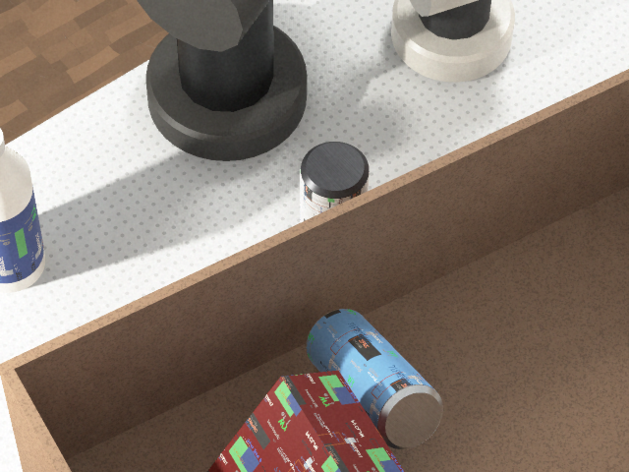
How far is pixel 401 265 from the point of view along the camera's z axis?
67.07 inches

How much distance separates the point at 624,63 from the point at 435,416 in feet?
1.520

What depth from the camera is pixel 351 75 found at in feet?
6.135

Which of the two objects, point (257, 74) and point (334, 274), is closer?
point (334, 274)

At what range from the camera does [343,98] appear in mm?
1856

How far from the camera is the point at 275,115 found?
1.803 metres

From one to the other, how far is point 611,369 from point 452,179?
0.213m

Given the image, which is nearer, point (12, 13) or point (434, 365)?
point (434, 365)

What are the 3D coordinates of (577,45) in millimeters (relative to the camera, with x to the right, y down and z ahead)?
(231, -167, 1890)

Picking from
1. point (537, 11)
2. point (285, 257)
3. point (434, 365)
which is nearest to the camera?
point (285, 257)

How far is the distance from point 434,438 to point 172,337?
0.229 metres

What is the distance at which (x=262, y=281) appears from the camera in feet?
5.268

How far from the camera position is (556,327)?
1732 mm

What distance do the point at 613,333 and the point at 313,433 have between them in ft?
1.139

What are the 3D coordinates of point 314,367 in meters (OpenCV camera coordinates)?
(0.000, 0.104, 1.710)

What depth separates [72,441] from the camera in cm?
164.4

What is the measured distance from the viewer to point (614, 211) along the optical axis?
179.3 cm
